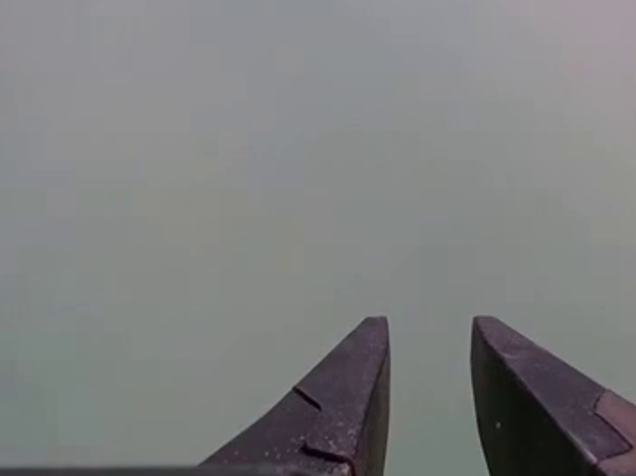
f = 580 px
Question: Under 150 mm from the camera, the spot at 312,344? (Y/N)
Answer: N

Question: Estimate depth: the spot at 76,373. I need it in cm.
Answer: 22.7 cm

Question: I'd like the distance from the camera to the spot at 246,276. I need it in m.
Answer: 0.227 m

